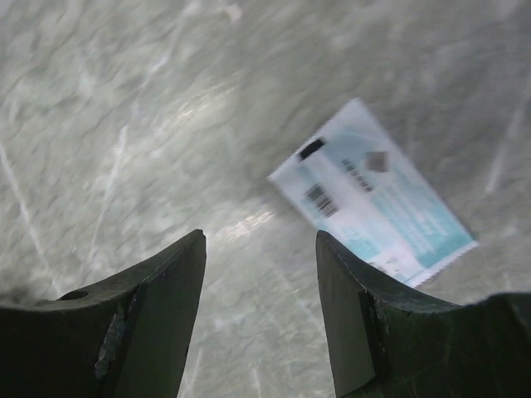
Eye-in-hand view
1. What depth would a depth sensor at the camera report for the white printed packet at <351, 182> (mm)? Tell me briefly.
That's 174 millimetres.
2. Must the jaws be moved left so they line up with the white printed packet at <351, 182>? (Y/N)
N.
